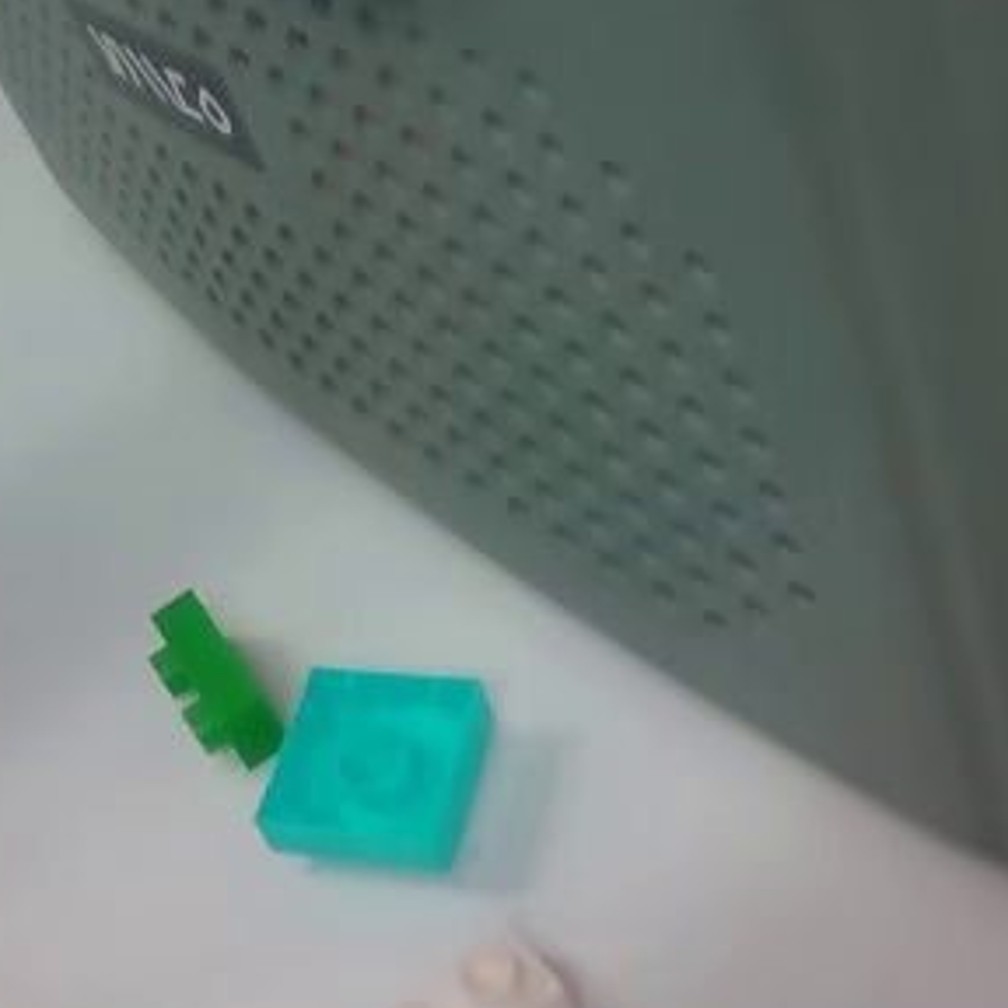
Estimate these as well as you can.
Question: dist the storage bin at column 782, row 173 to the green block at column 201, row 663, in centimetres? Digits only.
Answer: 18.8

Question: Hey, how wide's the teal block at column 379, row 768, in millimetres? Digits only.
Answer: 33

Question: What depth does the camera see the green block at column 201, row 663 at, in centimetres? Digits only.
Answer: 37.7

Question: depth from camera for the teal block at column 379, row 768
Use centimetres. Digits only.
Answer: 35.2

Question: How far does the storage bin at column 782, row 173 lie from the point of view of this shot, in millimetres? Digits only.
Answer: 221

